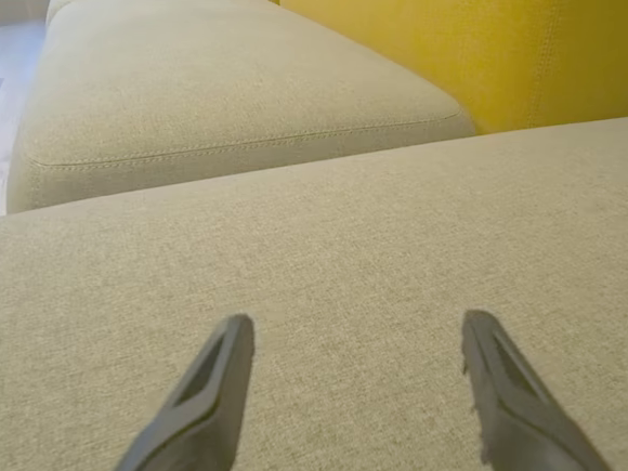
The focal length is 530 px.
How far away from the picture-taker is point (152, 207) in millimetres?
369

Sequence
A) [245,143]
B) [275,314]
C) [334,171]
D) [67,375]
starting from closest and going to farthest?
[67,375] → [275,314] → [334,171] → [245,143]

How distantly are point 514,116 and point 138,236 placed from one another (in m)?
0.546

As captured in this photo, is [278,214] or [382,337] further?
[278,214]

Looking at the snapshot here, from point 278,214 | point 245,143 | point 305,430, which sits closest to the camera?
point 305,430

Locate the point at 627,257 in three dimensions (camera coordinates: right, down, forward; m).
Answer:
(0.176, 0.012, 0.283)

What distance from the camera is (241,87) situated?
67.1 centimetres

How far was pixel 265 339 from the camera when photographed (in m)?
0.236

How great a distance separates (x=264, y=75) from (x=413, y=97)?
0.630 feet

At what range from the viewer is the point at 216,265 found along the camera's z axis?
0.289 m

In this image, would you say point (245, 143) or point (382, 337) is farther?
point (245, 143)

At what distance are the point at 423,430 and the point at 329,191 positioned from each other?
21.0 cm

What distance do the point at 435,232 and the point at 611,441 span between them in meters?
0.154

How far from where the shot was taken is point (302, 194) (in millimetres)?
371

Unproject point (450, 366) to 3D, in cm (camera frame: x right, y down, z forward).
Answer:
(5.8, 5.6, 21.8)

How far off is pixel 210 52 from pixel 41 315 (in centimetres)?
61.2

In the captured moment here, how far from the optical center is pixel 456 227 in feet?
1.030

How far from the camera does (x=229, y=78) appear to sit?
0.690 meters

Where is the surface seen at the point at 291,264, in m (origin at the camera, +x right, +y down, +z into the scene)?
(-0.011, 0.016, 0.287)

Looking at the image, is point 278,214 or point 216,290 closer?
point 216,290

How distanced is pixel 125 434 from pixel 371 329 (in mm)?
110

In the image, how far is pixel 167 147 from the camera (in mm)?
577

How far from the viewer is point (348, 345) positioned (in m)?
0.230
